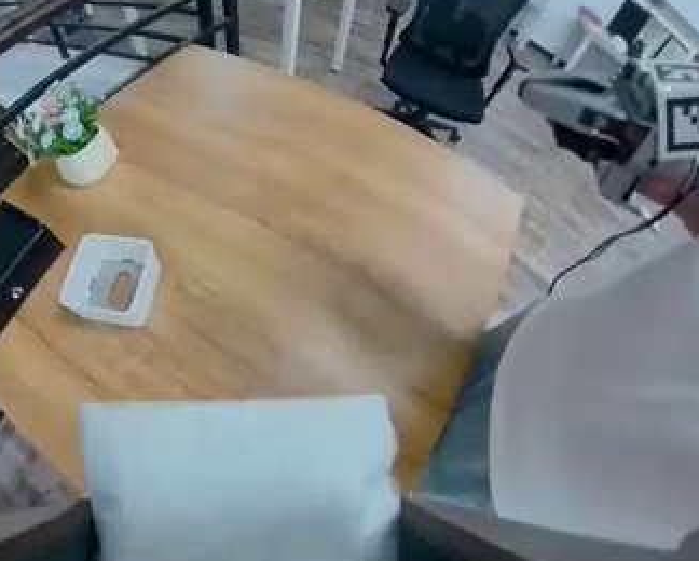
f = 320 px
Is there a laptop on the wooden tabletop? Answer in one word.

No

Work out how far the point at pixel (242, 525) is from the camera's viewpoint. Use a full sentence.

Relative to the camera, the point at pixel (242, 525) sits at a depth of 6.1 cm.

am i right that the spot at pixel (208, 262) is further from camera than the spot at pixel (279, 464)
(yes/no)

Yes.

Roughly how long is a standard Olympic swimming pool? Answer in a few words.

50 metres

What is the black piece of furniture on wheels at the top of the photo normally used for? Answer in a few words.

Sitting on

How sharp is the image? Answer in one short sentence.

The image is somewhat soft and blurry.

